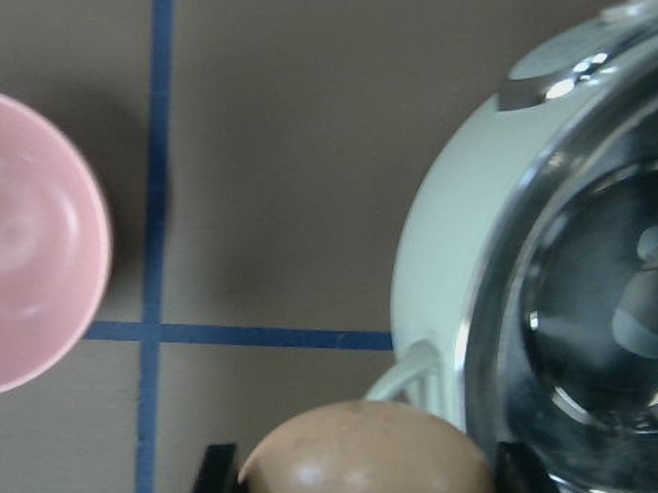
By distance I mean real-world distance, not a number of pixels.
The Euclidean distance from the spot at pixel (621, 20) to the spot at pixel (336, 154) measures 13.8 centimetres.
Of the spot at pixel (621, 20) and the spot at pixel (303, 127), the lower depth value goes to the spot at pixel (621, 20).
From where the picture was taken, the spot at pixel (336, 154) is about 32.6 centimetres away.
